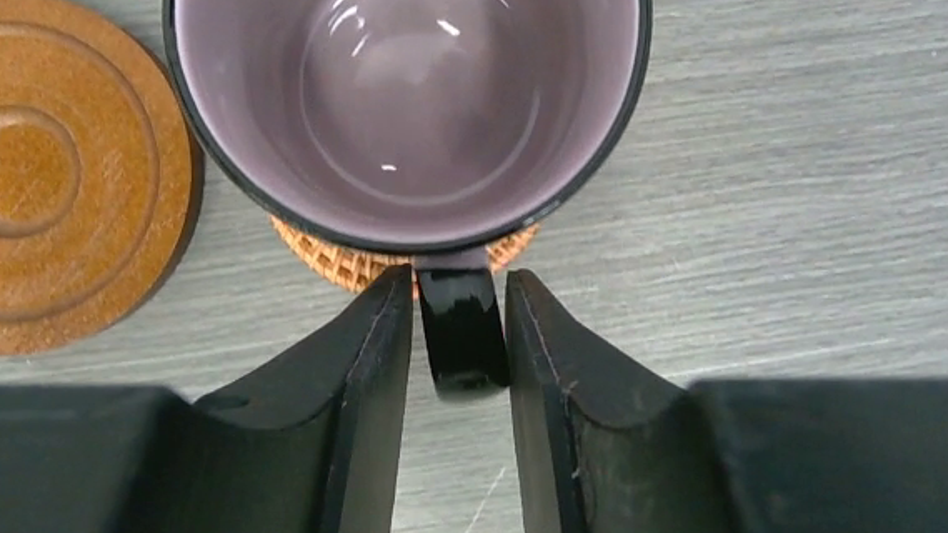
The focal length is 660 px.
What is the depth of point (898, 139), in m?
0.219
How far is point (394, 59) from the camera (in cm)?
15.7
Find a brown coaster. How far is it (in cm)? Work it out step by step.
Location: (72, 157)
Endpoints: (71, 4), (71, 340)
Span in pixels = 340 − 4 = 336 px
True span ≈ 10.1 cm
Depth = focal length × true span ÷ span in pixels = 660 × 10.1 ÷ 336 = 19.8 cm
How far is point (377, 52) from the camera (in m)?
0.156
